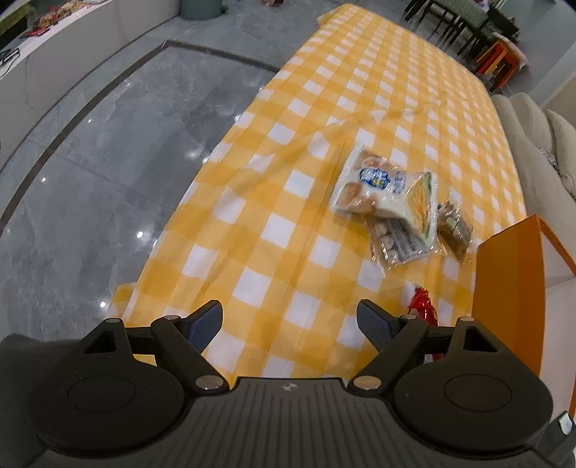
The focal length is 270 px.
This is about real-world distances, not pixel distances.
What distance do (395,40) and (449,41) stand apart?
3.077 m

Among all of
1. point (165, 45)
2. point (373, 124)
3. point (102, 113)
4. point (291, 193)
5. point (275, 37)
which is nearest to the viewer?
point (291, 193)

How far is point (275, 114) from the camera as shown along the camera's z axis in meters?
0.316

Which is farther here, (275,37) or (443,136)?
(275,37)

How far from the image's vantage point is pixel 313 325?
0.232 meters

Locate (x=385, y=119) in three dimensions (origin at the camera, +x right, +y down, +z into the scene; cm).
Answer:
(14.8, -18.8, 36.9)

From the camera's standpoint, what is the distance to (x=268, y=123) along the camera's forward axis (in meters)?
0.307

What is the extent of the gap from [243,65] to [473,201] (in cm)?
102.9

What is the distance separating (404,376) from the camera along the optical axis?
5.9 cm

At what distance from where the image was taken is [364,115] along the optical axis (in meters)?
0.349

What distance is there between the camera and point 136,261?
59.1cm

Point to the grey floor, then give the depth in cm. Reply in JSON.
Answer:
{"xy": [90, 162], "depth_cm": 64.3}

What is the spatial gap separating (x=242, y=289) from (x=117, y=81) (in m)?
1.102

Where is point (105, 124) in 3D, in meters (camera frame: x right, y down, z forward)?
(-0.639, -0.399, 0.700)

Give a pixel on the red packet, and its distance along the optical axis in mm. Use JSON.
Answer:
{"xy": [423, 306], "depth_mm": 236}

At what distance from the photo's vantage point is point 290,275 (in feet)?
0.800

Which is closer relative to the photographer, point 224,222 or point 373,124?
point 224,222

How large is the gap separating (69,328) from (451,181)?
88.4 centimetres

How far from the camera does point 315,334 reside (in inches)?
9.00
